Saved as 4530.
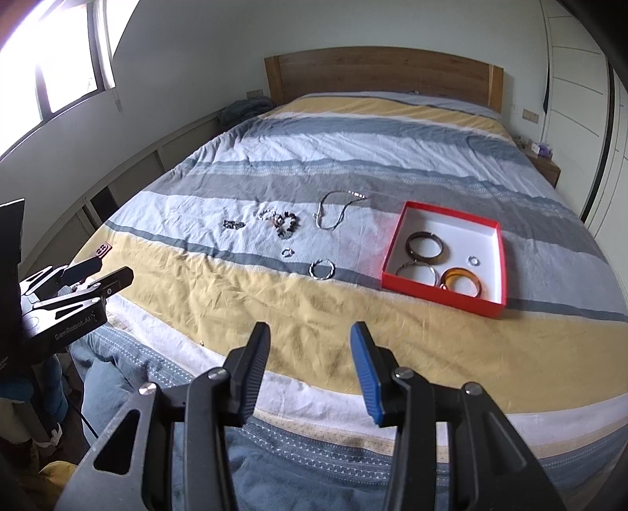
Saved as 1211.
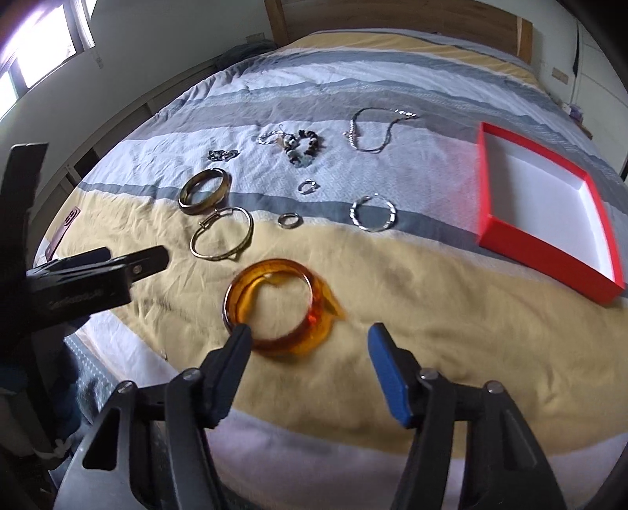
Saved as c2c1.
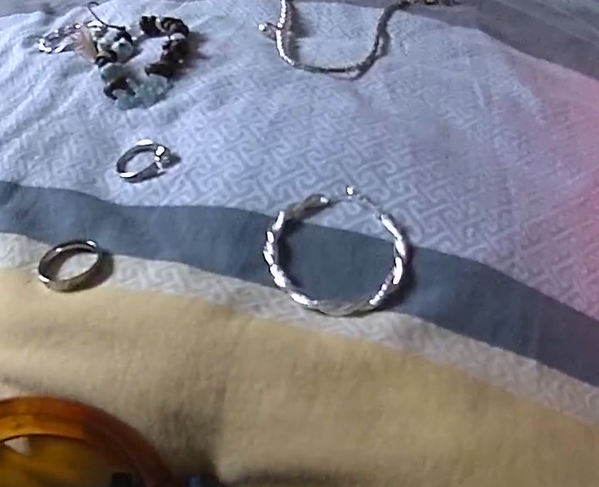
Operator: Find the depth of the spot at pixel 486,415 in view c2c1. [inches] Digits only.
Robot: 4.4
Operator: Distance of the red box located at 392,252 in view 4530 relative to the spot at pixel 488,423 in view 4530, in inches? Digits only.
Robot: 14.8
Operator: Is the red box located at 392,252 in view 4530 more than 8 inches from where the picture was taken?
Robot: Yes.
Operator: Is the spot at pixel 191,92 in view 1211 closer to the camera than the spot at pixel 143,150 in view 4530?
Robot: Yes.
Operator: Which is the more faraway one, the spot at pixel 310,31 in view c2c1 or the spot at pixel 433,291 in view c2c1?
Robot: spot at pixel 310,31 in view c2c1
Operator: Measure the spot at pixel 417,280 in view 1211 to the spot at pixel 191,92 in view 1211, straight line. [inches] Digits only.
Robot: 38.6
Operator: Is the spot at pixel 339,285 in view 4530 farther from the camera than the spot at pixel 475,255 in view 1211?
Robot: Yes.
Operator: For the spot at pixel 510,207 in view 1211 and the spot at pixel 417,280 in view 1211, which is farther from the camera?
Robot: spot at pixel 510,207 in view 1211
